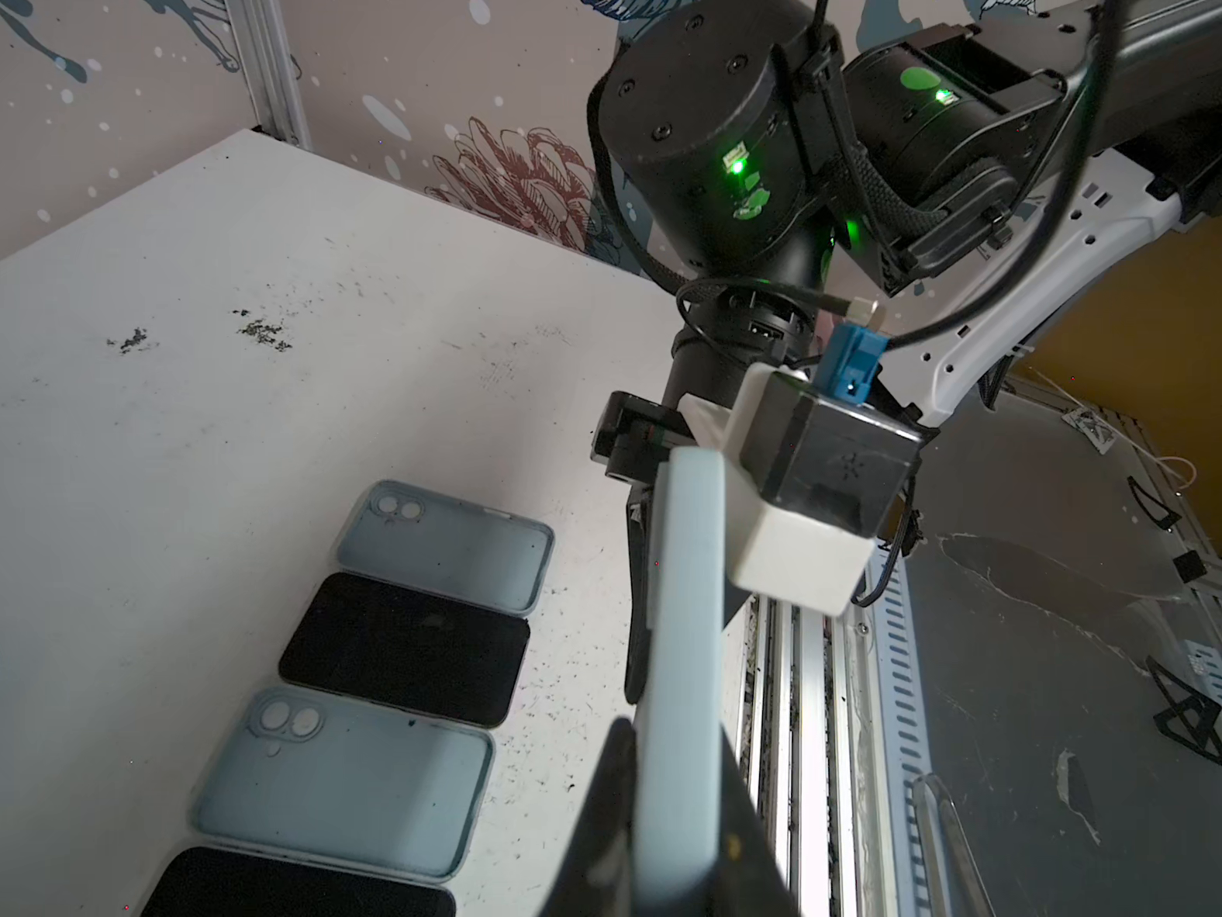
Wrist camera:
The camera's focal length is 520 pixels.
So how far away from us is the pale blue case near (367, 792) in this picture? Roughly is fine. Around 31 cm.
